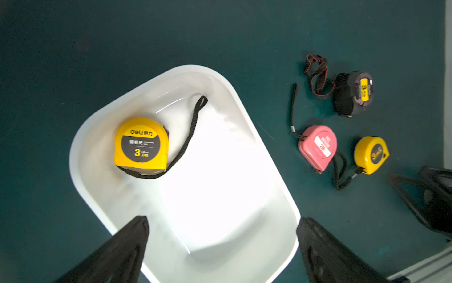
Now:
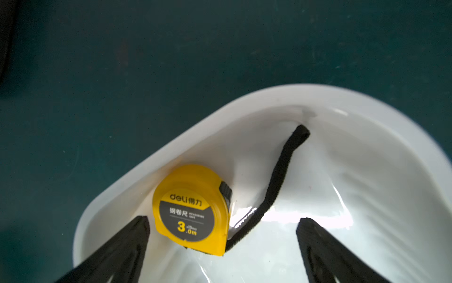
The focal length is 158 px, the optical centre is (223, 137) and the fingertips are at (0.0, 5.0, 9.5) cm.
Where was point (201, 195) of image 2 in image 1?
[152, 128]
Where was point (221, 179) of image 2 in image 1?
[162, 125]
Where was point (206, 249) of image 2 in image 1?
[154, 166]
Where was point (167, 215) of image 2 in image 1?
[127, 146]
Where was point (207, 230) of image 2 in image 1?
[155, 152]
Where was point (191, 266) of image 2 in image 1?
[138, 196]
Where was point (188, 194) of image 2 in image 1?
[143, 128]
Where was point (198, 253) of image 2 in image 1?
[146, 180]
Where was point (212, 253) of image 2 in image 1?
[158, 170]
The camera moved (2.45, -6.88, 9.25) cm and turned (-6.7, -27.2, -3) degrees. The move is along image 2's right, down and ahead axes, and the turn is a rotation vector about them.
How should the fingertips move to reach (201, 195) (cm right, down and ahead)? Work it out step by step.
In image 1: (152, 128)
Lens distortion: small
Without the rotation = (152, 128) rotated by (6.7, 27.2, 3) degrees = (232, 109)
Parallax in y = 109 - 195 = -86 px
Pixels from centre = 109 - 137 = -28 px
Depth = (focal length * move down - pixels from centre * move ahead) / parallax = (158 * (-6.88) - (-28) * 9.25) / (-86) = (-1087.04 - (-259)) / (-86) = -828.04 / (-86) = 9.6 cm
Right of the camera: about -1.4 cm
Down from the camera: about 3.3 cm
Offset = (right, down, depth) - fingertips = (-1.4, 3.3, 9.6) - (0.0, 5.0, 9.5) = (-1.4, -1.7, 0.1) cm
Between the fingers? maybe
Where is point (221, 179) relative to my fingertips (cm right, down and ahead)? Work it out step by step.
In image 1: (162, 125)
Lens distortion: small
Without the rotation = (162, 125) rotated by (6.7, 27.2, 3) degrees = (241, 106)
Parallax in y = 106 - 179 = -73 px
Pixels from centre = 106 - 137 = -31 px
Depth = (focal length * move down - pixels from centre * move ahead) / parallax = (158 * (-6.88) - (-31) * 9.25) / (-73) = (-1087.04 - (-286.75)) / (-73) = -800.29 / (-73) = 11.0 cm
Right of the camera: about -0.2 cm
Down from the camera: about 2.7 cm
Offset = (right, down, depth) - fingertips = (-0.2, 2.7, 11.0) - (0.0, 5.0, 9.5) = (-0.2, -2.3, 1.5) cm
Between the fingers? no
